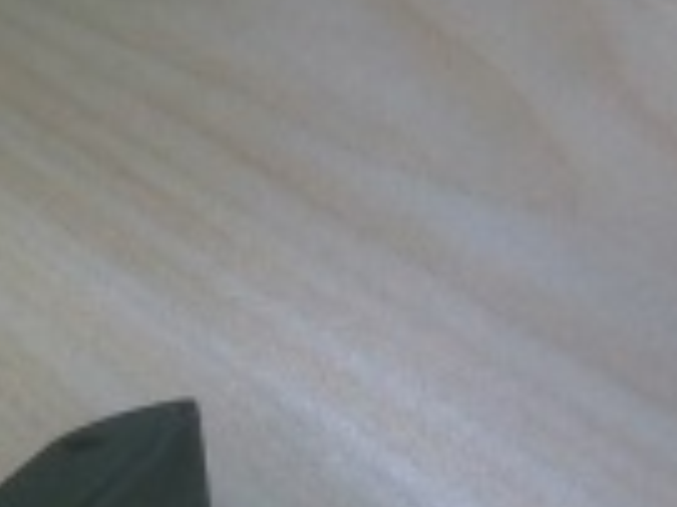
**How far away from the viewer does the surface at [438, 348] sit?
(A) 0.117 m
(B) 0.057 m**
(A)

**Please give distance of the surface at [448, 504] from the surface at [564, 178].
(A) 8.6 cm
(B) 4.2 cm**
(B)

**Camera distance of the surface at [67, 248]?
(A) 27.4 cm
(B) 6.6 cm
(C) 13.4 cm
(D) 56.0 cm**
(C)

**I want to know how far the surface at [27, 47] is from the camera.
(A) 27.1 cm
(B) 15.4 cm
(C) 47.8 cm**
(B)

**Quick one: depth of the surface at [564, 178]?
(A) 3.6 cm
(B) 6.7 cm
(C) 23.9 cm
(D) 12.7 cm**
(D)

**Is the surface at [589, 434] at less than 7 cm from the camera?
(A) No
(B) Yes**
(A)

